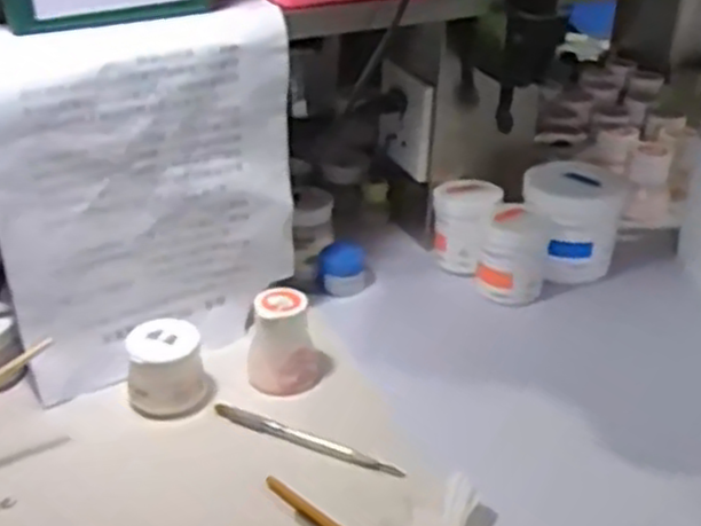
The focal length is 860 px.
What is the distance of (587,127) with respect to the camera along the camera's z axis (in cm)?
90.6

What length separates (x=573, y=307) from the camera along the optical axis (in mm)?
710

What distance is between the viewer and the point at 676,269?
2.451 ft

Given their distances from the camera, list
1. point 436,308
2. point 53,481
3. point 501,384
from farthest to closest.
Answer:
point 436,308
point 501,384
point 53,481

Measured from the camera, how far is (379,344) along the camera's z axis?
0.661 metres

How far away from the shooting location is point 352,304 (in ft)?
2.321

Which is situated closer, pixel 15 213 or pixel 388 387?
pixel 15 213

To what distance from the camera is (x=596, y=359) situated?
660mm

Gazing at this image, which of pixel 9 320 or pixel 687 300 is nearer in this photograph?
pixel 9 320

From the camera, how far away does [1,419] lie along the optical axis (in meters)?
0.570

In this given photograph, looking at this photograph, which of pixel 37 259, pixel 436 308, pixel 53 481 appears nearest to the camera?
pixel 53 481

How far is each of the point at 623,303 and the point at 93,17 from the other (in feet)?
1.516

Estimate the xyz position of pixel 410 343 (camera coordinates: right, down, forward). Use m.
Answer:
(0.045, 0.062, 0.669)

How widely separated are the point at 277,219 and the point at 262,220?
0.046 ft

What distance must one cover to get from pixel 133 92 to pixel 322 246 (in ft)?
0.858

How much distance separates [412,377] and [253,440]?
0.428ft

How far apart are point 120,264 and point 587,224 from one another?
1.237ft

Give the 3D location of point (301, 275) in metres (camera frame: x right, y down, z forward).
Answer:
(-0.042, 0.011, 0.727)

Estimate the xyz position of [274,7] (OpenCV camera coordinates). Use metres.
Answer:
(-0.052, -0.174, 0.585)

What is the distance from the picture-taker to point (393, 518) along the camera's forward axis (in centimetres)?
50.1

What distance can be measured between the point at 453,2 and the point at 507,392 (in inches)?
11.46

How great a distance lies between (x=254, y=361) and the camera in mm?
609

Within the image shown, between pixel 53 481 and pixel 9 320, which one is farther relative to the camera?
pixel 9 320
